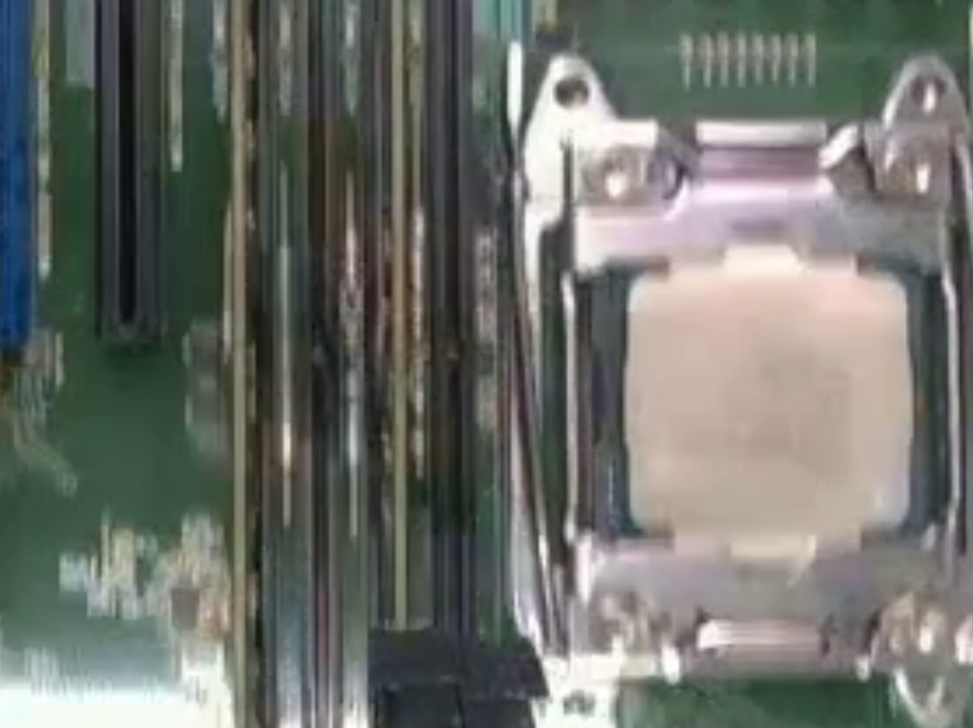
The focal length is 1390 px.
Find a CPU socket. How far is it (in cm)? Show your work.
Position in the image: (768, 484)
Endpoints: (764, 124), (764, 673)
Size in pixels = 673 − 124 = 549 px
Physical size ≈ 8.3 cm
Depth = focal length × physical size / size in pixels = 1390 × 8.3 / 549 = 21.0 cm
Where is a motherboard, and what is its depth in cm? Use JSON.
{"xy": [474, 5], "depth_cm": 21.6}
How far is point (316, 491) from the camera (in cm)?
21.1
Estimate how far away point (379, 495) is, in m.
0.211
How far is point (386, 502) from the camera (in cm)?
21.1
